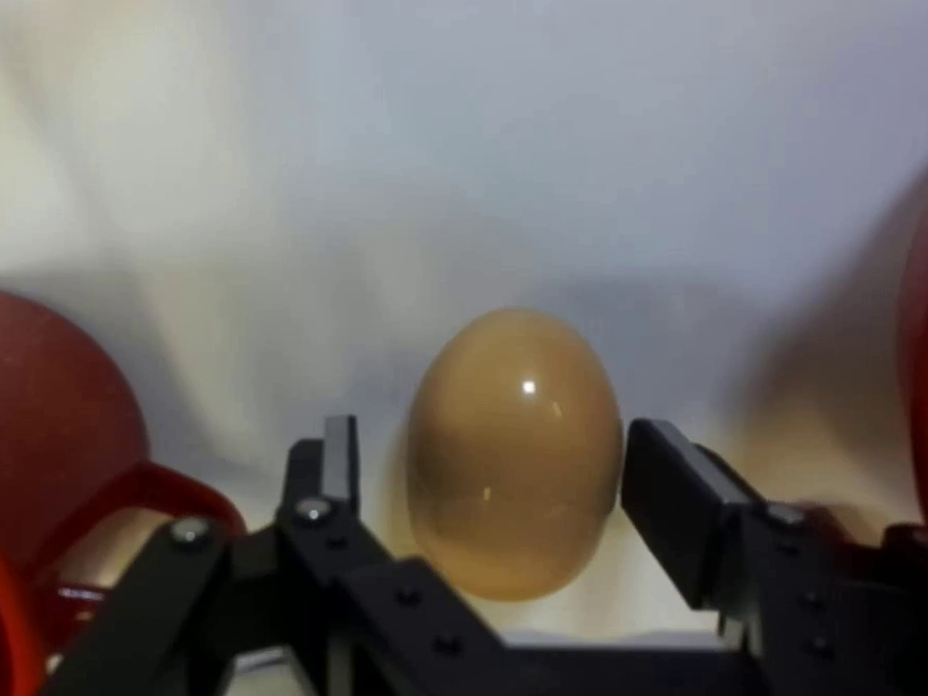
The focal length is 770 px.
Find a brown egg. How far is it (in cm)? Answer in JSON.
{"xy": [513, 455], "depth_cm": 15.5}
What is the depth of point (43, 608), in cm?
12.1
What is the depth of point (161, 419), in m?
0.19
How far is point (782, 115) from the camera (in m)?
0.16
